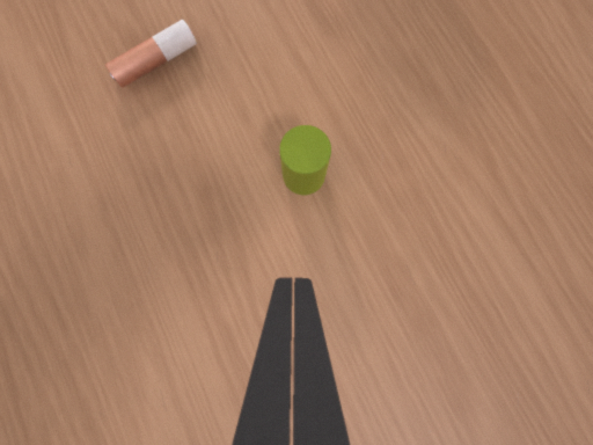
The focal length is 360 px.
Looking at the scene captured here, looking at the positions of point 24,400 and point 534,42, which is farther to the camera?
point 534,42

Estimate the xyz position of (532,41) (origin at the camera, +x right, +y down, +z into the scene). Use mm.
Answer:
(183, -141, 276)

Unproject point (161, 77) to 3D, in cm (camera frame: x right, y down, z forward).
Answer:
(-10.3, -11.1, 27.1)

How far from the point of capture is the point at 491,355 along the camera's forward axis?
0.233 m

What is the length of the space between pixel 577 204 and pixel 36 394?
1.267ft

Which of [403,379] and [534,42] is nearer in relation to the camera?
[403,379]

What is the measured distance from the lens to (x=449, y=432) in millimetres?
224

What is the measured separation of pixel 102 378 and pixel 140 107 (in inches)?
7.50

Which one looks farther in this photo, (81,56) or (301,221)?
(81,56)

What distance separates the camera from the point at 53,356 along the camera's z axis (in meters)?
0.233

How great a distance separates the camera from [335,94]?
0.268 m

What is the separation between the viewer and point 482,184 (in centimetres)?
25.4

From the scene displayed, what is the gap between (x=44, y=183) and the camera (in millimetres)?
255

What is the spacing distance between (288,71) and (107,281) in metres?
0.200

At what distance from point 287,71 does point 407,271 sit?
0.172 metres

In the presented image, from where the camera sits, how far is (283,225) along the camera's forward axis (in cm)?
24.9

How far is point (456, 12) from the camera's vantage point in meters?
0.281

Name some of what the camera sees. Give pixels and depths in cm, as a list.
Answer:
- cylinder [305, 159]: 20.8 cm
- battery [151, 53]: 25.6 cm
